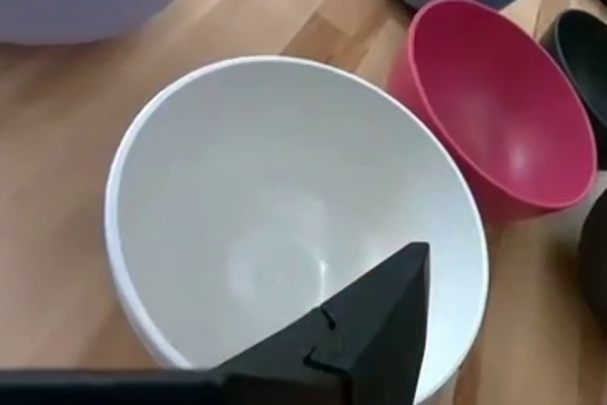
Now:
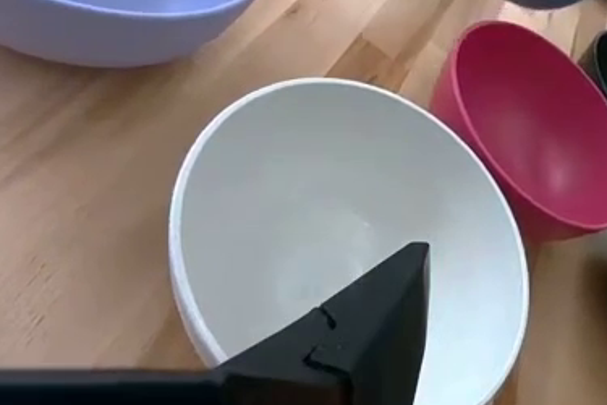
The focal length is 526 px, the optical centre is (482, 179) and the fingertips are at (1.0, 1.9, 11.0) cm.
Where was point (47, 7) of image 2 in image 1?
out of view
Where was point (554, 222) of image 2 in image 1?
[515, 202]
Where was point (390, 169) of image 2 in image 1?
[347, 151]
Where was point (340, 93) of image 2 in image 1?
[292, 72]
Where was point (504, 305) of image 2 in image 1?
[462, 287]
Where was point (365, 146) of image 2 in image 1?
[319, 128]
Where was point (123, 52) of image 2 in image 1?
[55, 29]
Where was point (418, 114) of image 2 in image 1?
[376, 95]
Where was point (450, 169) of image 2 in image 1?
[409, 151]
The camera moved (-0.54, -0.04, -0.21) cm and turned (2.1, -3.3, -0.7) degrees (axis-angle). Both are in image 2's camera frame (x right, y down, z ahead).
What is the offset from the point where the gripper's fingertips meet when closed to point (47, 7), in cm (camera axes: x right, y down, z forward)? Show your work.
Same point in image 1: out of view, so can't triangulate
Depth ≈ 17.7 cm
Right of the camera ≈ -14.9 cm
Down from the camera ≈ -5.9 cm
Offset = (right, down, depth) − fingertips = (-14.9, -5.9, 17.7) − (1.0, 1.9, 11.0) = (-15.9, -7.8, 6.7) cm
Would the fingertips close on that exact spot? no
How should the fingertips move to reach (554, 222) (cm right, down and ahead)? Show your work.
Same point in image 1: (515, 202)
Lens distortion: small
Corrected for the turn = (515, 202) rotated by (-2.1, 3.3, 0.7) degrees = (545, 222)
Parallax in x = 545 − 554 = -9 px, too small to triangulate
Depth ≈ 29.1 cm
Right of the camera = (x − centre x) × depth ÷ focal length = (554 − 482) × 29.1 ÷ 526 = 4.0 cm
Down from the camera = (y − centre y) × depth ÷ focal length = (222 − 179) × 29.1 ÷ 526 = 2.4 cm
Offset = (right, down, depth) − fingertips = (4.0, 2.4, 29.1) − (1.0, 1.9, 11.0) = (3.0, 0.5, 18.1) cm
Would the fingertips close on that exact spot? no
